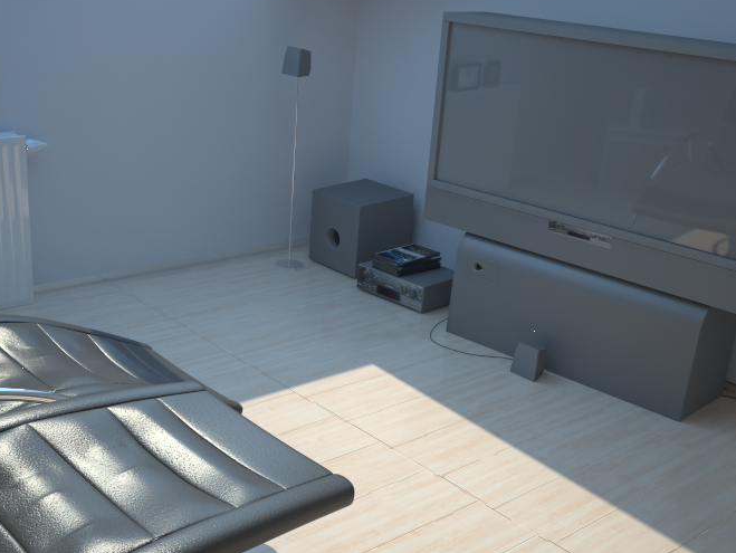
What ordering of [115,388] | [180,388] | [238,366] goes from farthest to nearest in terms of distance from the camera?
[238,366] → [115,388] → [180,388]

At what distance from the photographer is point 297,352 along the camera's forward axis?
437cm

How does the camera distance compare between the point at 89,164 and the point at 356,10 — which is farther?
the point at 356,10

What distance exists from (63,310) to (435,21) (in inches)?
94.7

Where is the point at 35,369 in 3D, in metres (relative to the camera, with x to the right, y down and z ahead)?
(-0.95, 0.26, 2.81)

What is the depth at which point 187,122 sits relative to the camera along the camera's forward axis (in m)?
5.13

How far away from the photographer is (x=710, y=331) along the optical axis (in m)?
3.95

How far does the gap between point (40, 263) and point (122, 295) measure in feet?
1.36

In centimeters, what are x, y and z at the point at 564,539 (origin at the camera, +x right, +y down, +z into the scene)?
(62, 83, 311)

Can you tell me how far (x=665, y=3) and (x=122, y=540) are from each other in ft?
11.3

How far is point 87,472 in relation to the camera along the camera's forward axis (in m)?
1.99

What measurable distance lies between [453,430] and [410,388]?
0.39m

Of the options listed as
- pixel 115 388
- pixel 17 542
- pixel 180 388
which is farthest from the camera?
pixel 115 388

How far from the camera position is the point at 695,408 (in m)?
4.07

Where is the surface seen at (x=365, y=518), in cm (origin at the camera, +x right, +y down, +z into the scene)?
(-1, 78, 313)

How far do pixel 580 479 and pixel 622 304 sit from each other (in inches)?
35.6

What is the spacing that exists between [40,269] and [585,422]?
268 centimetres

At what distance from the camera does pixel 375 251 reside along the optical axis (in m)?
5.41

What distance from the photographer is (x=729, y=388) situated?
4.32 meters

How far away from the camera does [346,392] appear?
4014 mm

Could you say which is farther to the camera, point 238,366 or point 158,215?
point 158,215

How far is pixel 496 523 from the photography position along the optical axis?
10.4 ft

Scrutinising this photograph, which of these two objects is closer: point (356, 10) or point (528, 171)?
point (528, 171)
